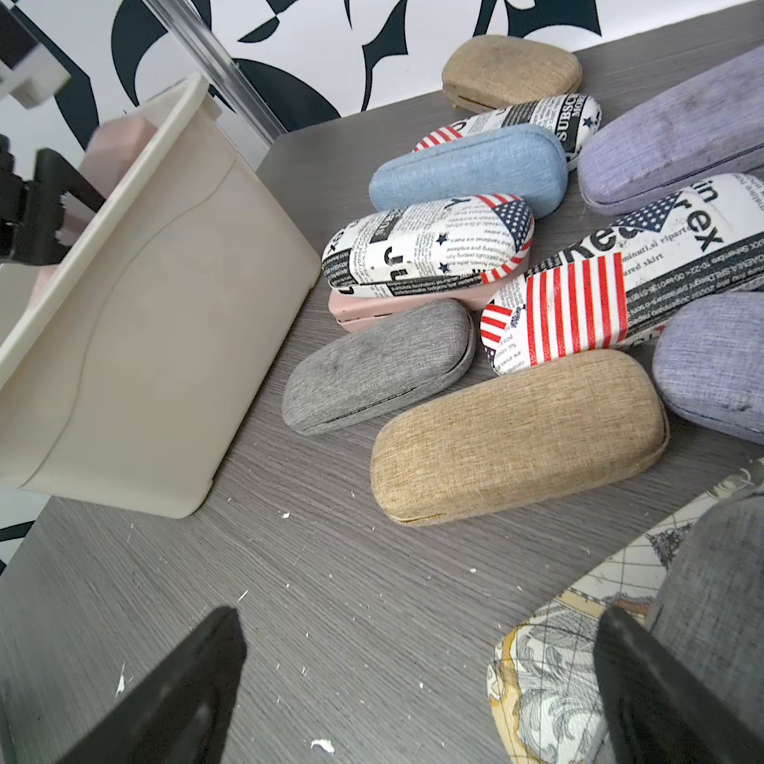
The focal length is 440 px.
Measured left/right from the fingertips, the grey case seen at (402,361) sits 0.016 m to the left.
Looking down the gripper's axis, the fingertips are behind the grey case seen at (402,361) by 0.184 m.
